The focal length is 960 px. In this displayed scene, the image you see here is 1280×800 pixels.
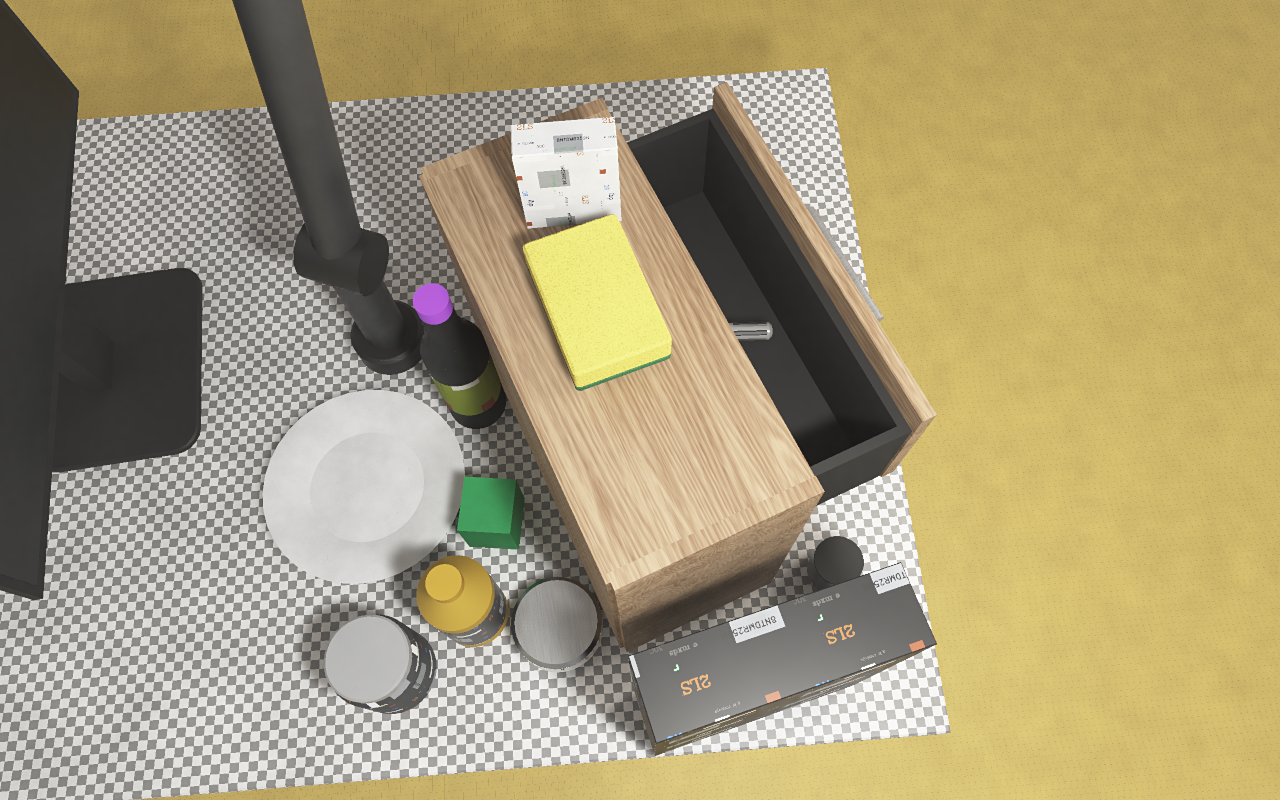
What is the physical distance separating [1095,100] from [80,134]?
5.824 feet

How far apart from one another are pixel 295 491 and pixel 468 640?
24.7cm

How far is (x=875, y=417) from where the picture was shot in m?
0.73

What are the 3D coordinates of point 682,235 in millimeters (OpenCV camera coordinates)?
(40, -153, 890)

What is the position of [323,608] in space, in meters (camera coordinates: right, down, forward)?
(-0.308, 0.203, 0.930)

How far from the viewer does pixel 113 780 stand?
87.4cm

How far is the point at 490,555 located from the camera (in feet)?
3.11

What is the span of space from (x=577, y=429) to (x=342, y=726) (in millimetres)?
431

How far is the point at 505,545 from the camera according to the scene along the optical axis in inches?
36.83

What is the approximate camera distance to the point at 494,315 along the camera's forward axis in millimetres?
696

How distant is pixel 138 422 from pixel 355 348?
0.24m

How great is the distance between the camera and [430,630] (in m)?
0.92

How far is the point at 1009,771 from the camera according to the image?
144.7 centimetres

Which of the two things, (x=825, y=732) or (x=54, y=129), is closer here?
(x=825, y=732)

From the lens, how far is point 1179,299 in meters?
1.74

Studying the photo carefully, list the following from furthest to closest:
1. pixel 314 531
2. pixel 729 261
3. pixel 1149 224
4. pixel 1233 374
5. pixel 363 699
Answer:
1. pixel 1149 224
2. pixel 1233 374
3. pixel 314 531
4. pixel 729 261
5. pixel 363 699

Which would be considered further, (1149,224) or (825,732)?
(1149,224)
